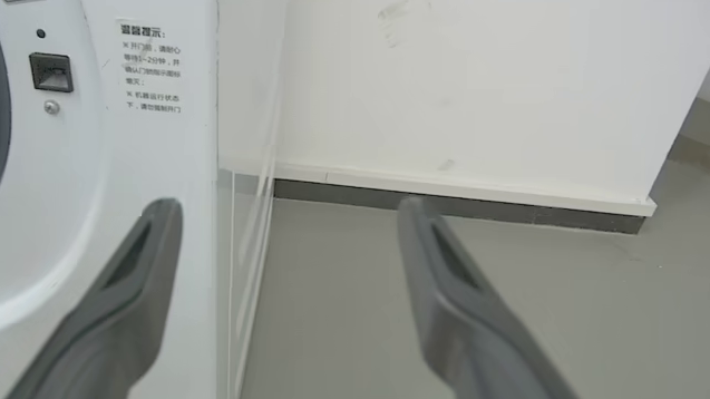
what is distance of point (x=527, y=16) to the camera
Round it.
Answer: 0.86 m
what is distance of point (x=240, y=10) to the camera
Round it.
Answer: 0.33 m
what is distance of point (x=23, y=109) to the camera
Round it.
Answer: 0.31 m
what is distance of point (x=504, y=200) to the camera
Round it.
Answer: 1.03 m
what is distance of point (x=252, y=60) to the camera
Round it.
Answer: 0.41 m
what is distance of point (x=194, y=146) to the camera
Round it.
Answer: 0.30 m
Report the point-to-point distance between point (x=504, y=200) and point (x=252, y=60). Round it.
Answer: 0.72 m
